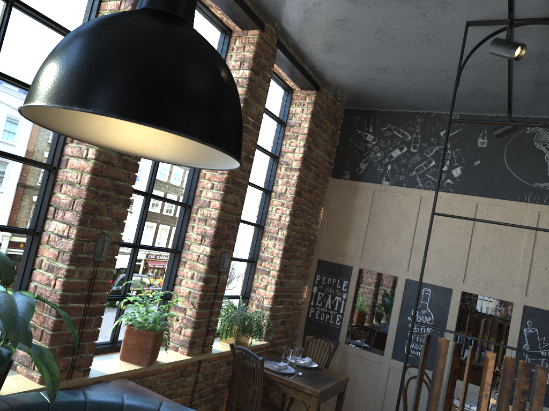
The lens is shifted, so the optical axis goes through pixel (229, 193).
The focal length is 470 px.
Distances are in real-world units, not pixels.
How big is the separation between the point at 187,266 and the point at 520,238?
116 inches

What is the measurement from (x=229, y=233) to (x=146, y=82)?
264cm

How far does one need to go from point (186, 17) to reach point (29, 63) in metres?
1.44

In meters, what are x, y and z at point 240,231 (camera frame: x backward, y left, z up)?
(-4.22, -0.10, -0.35)

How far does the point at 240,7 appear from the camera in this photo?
3.19 meters

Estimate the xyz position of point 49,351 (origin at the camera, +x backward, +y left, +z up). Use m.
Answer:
(-2.00, 0.76, -0.67)

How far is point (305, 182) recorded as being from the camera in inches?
179

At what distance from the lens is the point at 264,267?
4.41 m

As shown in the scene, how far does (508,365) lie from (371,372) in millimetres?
2136

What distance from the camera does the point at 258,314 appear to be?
14.3 feet

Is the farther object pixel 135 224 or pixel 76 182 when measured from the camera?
pixel 135 224

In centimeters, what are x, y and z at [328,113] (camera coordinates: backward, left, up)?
(-482, -101, 81)

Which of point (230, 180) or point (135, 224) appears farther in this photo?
point (230, 180)

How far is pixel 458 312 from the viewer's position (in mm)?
4258

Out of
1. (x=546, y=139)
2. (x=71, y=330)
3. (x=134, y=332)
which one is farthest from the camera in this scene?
(x=546, y=139)

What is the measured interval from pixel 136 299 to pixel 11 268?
0.98 m

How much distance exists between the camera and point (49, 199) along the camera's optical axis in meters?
2.41

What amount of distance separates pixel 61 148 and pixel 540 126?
2651 millimetres

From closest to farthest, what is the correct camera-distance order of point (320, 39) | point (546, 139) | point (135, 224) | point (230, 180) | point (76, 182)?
1. point (76, 182)
2. point (135, 224)
3. point (230, 180)
4. point (320, 39)
5. point (546, 139)

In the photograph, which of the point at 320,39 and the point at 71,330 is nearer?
the point at 71,330

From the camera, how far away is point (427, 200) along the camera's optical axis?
4566mm

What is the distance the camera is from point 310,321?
4.92 m

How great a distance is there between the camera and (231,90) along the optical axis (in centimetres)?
104
